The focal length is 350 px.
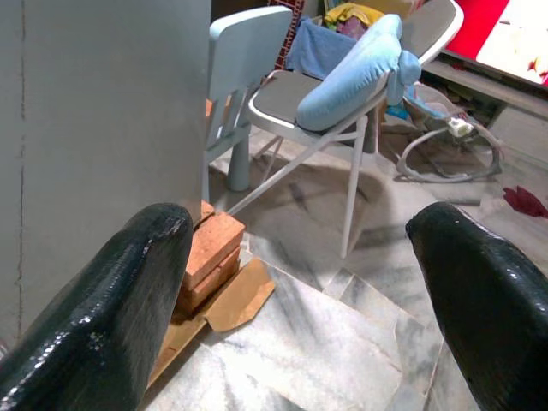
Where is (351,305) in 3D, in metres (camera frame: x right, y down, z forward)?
(0.227, 0.307, 1.015)

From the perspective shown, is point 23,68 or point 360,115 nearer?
point 23,68

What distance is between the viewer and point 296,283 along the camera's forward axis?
1.026m

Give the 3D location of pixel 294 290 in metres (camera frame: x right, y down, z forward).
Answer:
(0.060, 0.261, 1.007)

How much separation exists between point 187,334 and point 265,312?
0.745 feet

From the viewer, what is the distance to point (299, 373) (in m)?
0.839

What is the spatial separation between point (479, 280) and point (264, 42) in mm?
923

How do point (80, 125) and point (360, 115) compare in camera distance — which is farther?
point (360, 115)

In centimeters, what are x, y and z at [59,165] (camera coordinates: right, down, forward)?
(-24.6, -4.0, 39.3)

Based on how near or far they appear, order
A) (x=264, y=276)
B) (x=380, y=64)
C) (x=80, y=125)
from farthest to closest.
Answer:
(x=264, y=276) → (x=380, y=64) → (x=80, y=125)

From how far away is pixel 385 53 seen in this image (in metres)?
0.743

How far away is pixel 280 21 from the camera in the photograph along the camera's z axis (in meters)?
0.908

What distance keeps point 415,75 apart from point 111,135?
0.616 m

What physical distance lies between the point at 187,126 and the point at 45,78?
11.45 inches

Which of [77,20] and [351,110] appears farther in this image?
[351,110]

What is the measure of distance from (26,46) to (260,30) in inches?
24.45

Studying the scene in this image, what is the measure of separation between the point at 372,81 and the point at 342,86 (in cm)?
6.5

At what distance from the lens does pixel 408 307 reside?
3.451 feet

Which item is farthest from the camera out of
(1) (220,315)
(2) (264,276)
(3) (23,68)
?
(2) (264,276)

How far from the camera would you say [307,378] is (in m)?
0.833

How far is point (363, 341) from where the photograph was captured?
36.85 inches

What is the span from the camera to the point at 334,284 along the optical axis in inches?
41.59

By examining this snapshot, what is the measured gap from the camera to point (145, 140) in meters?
0.521
